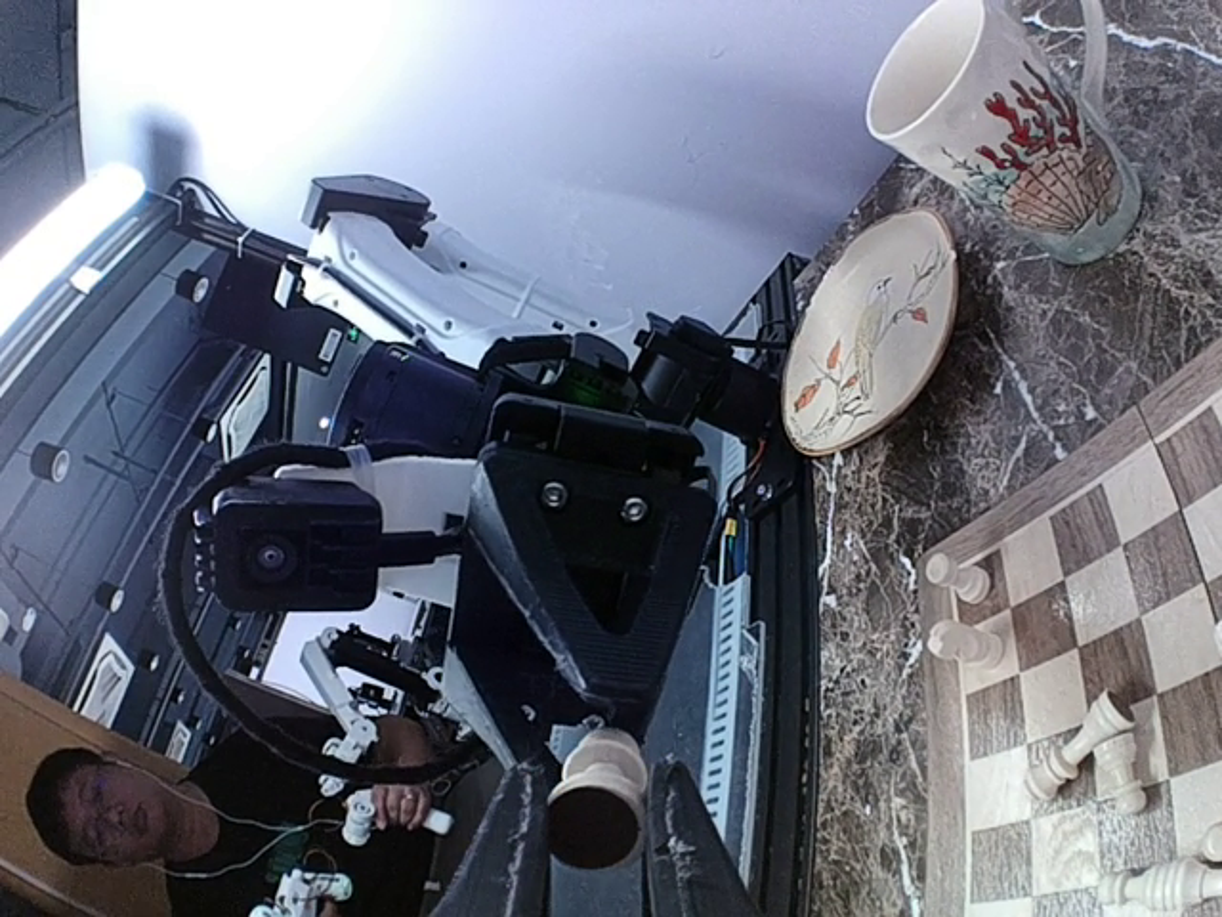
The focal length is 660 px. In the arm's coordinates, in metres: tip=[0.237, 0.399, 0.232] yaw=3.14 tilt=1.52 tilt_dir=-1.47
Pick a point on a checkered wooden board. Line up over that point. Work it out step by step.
Checkered wooden board: at (1104, 600)
Going straight down, the gripper lands at: (595, 792)
Gap right in the picture ≈ 0.039 m
Gap up in the picture ≈ 0.084 m
Picture right, in the arm's axes = (cos(yaw), sin(yaw)) = (cos(3.14), sin(3.14)) = (-1.000, 0.002)
Picture up, in the arm's axes = (-sin(yaw), cos(yaw)) = (-0.002, -1.000)
Move = gap right * picture right + gap up * picture up = 0.039 * (-1.000, 0.002) + 0.084 * (-0.002, -1.000) = (-0.039, -0.084) m
Goal = tip + move = (0.237, 0.399) + (-0.039, -0.084) = (0.198, 0.315) m
Distance to move = sqrt((-0.039)^2 + (-0.084)^2) = 0.093 m
Already lined up (within 0.02 m)? 0.093 >= 0.02, so no
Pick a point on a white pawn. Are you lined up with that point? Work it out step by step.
White pawn: at (969, 581)
Going straight down, the gripper lands at: (595, 792)
Gap right in the picture ≈ -0.004 m
Gap up in the picture ≈ 0.137 m
Picture right, in the arm's axes = (cos(yaw), sin(yaw)) = (cos(3.14), sin(3.14)) = (-1.000, 0.002)
Picture up, in the arm's axes = (-sin(yaw), cos(yaw)) = (-0.002, -1.000)
Move = gap right * picture right + gap up * picture up = -0.004 * (-1.000, 0.002) + 0.137 * (-0.002, -1.000) = (0.004, -0.137) m
Goal = tip + move = (0.237, 0.399) + (0.004, -0.137) = (0.241, 0.262) m
Distance to move = sqrt(0.004^2 + (-0.137)^2) = 0.137 m
Lined up (within 0.02 m)? 0.137 >= 0.02, so no
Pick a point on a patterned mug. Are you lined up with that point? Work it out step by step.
Patterned mug: at (969, 100)
Going straight down, the gripper lands at: (595, 792)
Gap right in the picture ≈ 0.167 m
Gap up in the picture ≈ 0.216 m
Picture right, in the arm's axes = (cos(yaw), sin(yaw)) = (cos(3.14), sin(3.14)) = (-1.000, 0.002)
Picture up, in the arm's axes = (-sin(yaw), cos(yaw)) = (-0.002, -1.000)
Move = gap right * picture right + gap up * picture up = 0.167 * (-1.000, 0.002) + 0.216 * (-0.002, -1.000) = (-0.167, -0.216) m
Goal = tip + move = (0.237, 0.399) + (-0.167, -0.216) = (0.070, 0.183) m
Distance to move = sqrt((-0.167)^2 + (-0.216)^2) = 0.273 m
Lined up (within 0.02 m)? 0.273 >= 0.02, so no
